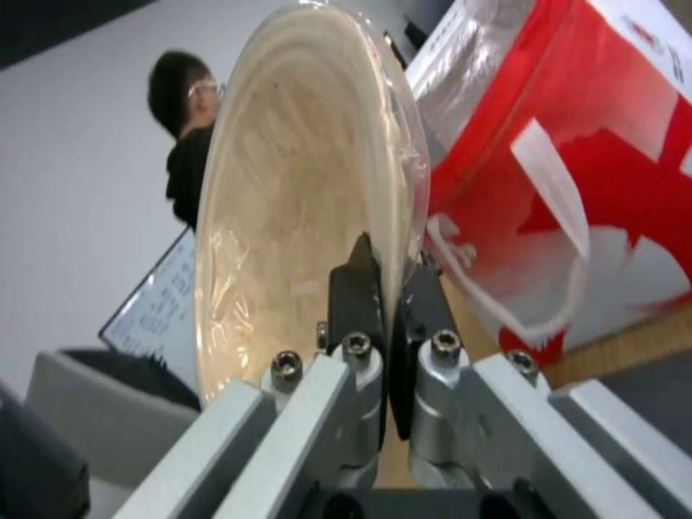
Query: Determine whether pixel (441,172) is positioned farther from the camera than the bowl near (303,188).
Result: Yes
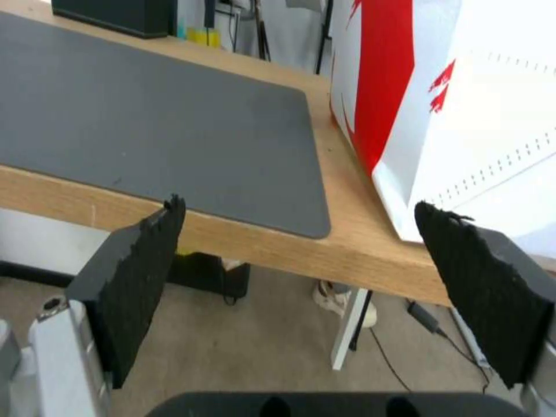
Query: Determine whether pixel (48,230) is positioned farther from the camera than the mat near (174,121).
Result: Yes
